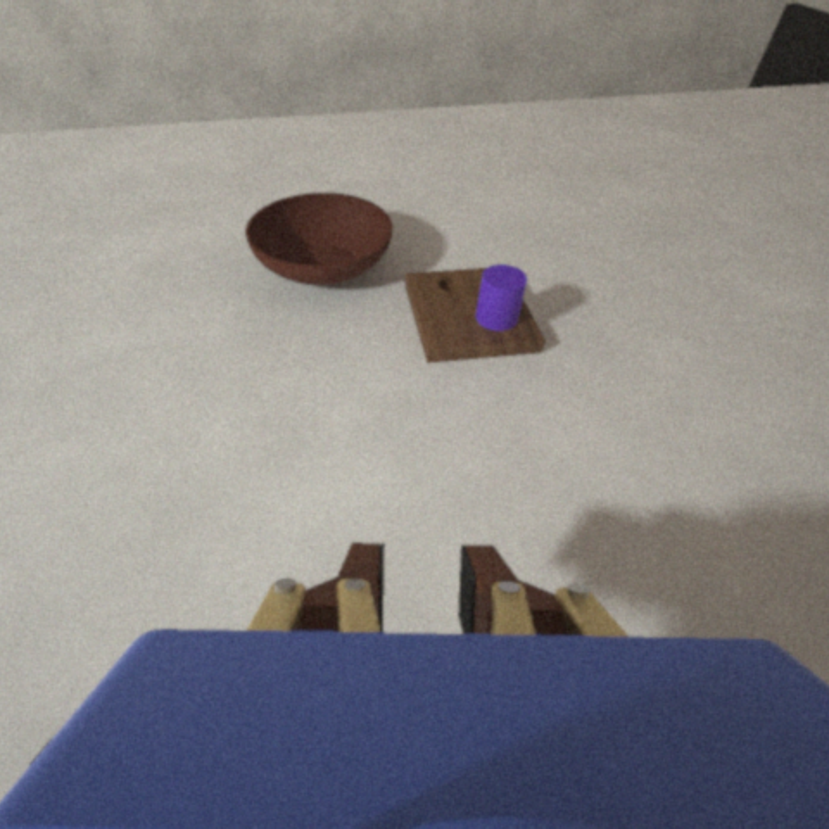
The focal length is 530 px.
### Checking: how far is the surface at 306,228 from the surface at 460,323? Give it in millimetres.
147 mm.

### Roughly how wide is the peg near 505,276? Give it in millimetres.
25 mm.

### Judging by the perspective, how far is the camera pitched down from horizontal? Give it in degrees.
48°.

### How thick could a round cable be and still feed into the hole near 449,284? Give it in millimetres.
15 mm.

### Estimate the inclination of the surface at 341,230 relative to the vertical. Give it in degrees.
51°.

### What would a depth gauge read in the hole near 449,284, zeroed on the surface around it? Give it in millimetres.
5 mm.

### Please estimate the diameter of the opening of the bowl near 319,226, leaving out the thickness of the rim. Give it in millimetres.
91 mm.

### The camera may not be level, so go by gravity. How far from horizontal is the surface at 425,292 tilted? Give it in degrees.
0°.

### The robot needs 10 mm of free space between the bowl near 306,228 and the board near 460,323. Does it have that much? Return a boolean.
True

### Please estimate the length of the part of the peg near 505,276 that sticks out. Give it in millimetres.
29 mm.

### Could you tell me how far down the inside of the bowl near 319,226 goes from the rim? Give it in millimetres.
27 mm.

